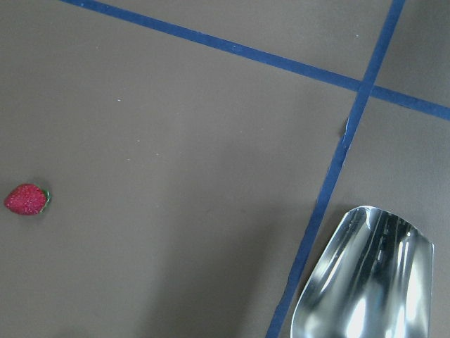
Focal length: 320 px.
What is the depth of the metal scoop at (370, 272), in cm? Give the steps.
True size ≈ 9.2 cm
Opposite edges: (313, 272), (431, 272)
Size in the image = 431 - 313 = 118 px
Depth = focal length × true size / size in the image = 320 × 9.2 / 118 = 24.9 cm
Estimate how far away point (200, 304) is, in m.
0.30
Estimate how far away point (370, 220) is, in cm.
27.0
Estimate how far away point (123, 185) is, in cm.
31.5
